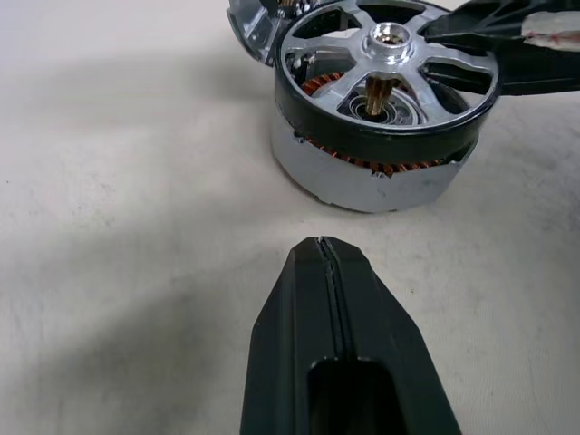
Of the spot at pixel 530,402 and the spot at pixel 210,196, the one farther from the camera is the spot at pixel 210,196.
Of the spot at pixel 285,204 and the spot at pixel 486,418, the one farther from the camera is the spot at pixel 285,204.
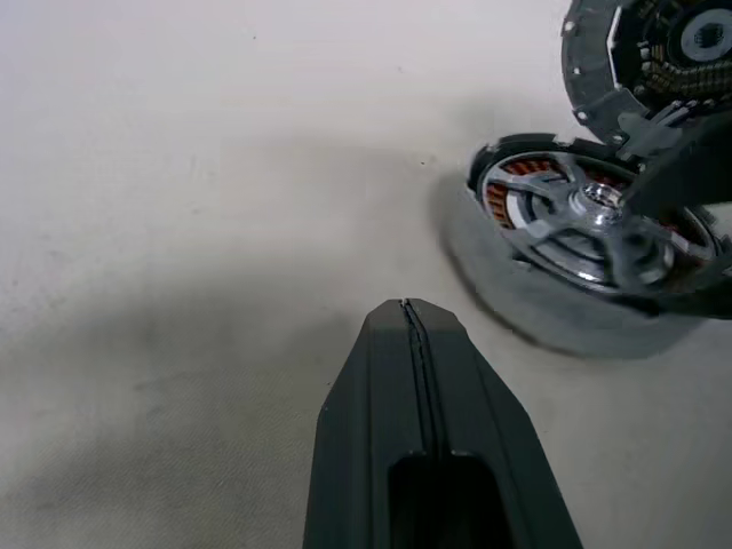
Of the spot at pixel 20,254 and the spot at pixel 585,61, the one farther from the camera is the spot at pixel 585,61.
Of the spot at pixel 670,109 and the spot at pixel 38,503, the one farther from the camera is the spot at pixel 670,109.
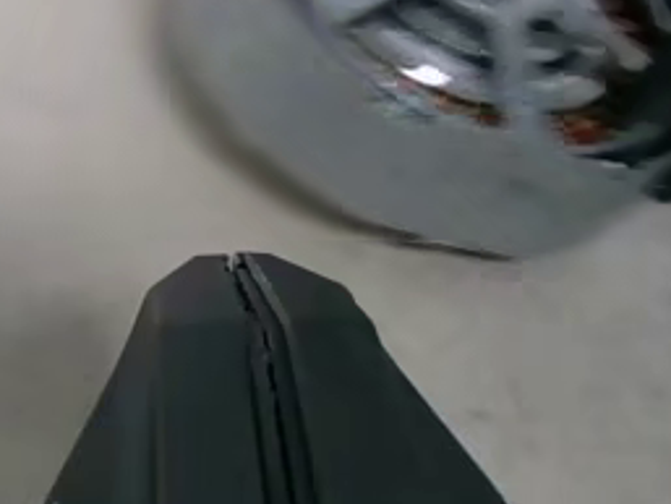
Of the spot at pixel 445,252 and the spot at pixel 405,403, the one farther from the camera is the spot at pixel 445,252.
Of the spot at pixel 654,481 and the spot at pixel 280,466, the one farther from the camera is the spot at pixel 654,481.
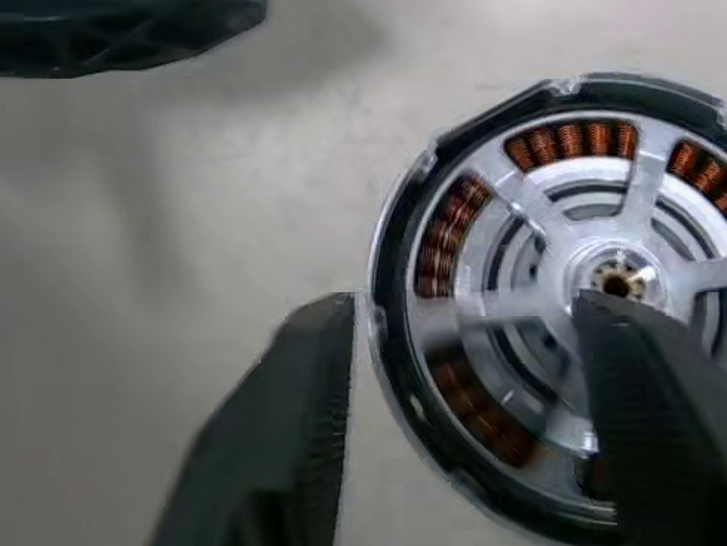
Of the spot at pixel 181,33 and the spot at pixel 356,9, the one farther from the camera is the spot at pixel 356,9.
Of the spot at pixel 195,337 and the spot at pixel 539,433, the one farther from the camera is the spot at pixel 195,337.
